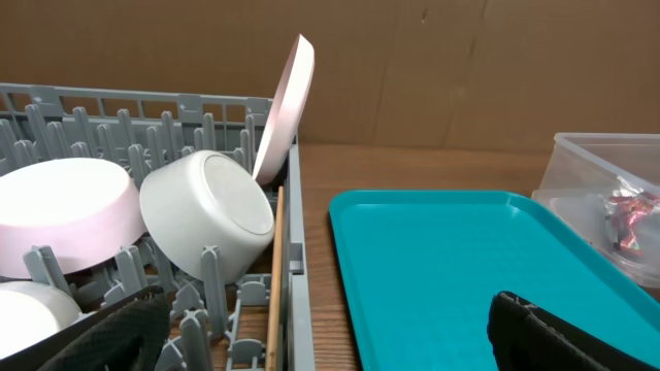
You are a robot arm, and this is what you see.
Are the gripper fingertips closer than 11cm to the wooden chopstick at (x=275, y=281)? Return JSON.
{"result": false}
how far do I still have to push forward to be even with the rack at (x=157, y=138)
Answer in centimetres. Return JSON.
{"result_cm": 33.3}
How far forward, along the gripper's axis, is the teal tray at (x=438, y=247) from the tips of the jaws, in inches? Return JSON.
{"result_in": 9.6}
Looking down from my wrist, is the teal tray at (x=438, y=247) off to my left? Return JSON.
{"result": false}
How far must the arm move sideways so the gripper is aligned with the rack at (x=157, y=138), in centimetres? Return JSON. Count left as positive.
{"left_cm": 21.9}
